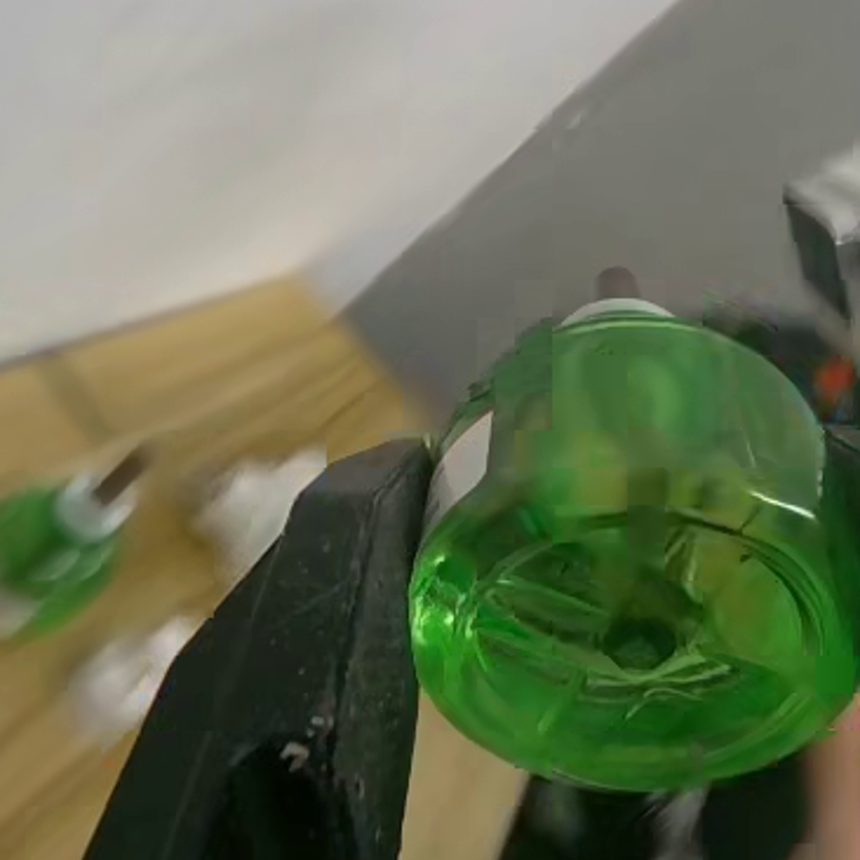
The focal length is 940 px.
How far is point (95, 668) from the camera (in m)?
0.300
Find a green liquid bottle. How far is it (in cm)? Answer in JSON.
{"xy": [642, 593], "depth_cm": 8.3}
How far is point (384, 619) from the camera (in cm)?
7.5
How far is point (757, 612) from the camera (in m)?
0.083
